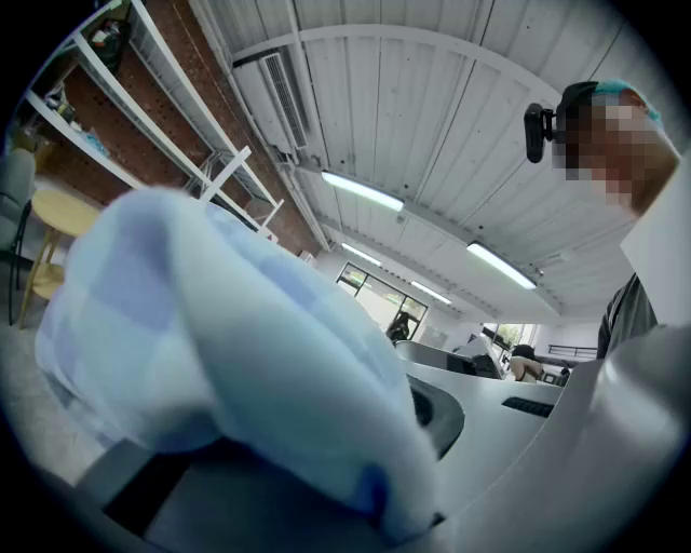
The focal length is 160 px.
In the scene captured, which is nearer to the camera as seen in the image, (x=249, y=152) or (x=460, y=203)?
(x=249, y=152)

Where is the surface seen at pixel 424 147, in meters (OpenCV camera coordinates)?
(0.824, -1.390, 1.391)

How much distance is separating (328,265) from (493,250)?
5174 millimetres

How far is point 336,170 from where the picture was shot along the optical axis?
245.2cm

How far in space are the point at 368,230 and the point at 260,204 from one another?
2469mm

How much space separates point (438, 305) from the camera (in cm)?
562.6

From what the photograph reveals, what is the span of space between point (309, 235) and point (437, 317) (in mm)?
5426

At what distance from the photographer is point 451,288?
3.917m

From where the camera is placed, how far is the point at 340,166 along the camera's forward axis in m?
2.335

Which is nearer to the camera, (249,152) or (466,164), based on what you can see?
(466,164)

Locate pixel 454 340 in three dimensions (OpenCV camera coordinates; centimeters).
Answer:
(389.3, 238.4, 517.3)

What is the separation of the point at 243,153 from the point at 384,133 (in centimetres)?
159.8

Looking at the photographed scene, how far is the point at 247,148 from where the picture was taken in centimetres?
138.0

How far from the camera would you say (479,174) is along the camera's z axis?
1271mm

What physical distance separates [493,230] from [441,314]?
4.573 metres

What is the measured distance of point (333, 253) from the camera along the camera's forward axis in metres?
6.352

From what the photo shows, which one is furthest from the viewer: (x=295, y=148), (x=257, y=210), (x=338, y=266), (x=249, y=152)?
(x=338, y=266)

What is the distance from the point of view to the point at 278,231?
3.654 metres

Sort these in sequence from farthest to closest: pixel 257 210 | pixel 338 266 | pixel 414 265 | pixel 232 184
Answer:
pixel 338 266 > pixel 414 265 > pixel 257 210 > pixel 232 184

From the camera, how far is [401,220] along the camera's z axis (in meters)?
2.812

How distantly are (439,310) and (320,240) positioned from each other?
5.077 meters

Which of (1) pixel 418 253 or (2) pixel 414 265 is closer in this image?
(1) pixel 418 253

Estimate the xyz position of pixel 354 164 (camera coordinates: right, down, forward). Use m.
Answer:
(0.095, -1.669, 2.158)
